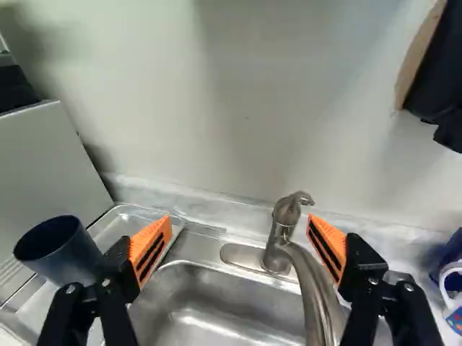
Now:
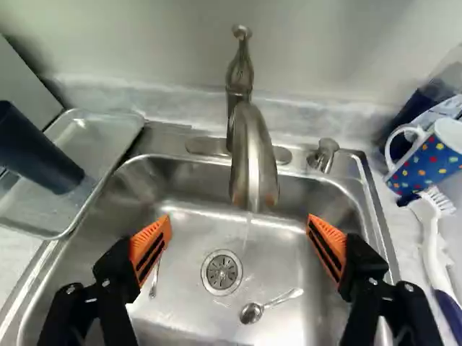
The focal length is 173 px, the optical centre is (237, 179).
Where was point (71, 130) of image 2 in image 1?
[114, 224]
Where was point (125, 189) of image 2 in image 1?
[152, 294]
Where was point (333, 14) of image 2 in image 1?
[366, 161]
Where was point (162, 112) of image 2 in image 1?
[201, 214]
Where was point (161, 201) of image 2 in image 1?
[180, 308]
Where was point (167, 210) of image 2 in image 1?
[186, 322]
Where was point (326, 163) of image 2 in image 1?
hidden
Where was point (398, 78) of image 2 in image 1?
[435, 209]
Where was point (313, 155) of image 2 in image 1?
hidden
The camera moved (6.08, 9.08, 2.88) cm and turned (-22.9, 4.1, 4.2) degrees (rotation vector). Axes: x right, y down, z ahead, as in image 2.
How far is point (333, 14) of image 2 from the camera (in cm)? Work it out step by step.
Match in image 1: (366, 161)
Lens distortion: too large to triangulate
Depth ~ 27.3 cm
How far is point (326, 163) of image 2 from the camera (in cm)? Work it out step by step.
Match in image 1: hidden, so can't triangulate
Depth ~ 37.5 cm
